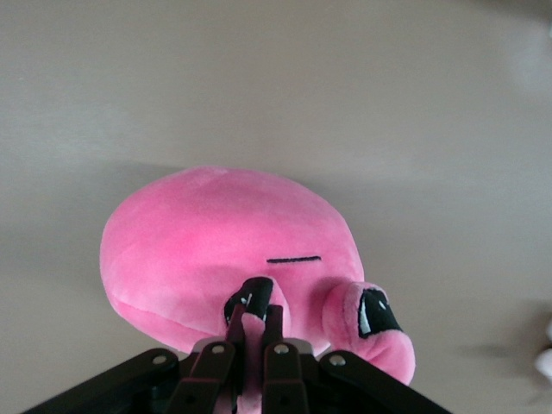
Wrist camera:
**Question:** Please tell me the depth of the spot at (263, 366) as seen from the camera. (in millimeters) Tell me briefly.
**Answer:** The depth of the spot at (263, 366) is 111 mm.

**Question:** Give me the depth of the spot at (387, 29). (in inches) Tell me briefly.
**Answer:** The range from the camera to the spot at (387, 29) is 14.2 in.

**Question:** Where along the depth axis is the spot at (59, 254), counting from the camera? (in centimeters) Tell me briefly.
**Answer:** The z-distance from the camera to the spot at (59, 254) is 30.9 cm.

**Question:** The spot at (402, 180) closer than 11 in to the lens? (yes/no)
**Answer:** no

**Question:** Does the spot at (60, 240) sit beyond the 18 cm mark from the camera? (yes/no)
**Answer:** yes

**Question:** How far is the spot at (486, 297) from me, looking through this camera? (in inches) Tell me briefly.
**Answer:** The spot at (486, 297) has a depth from the camera of 17.5 in.

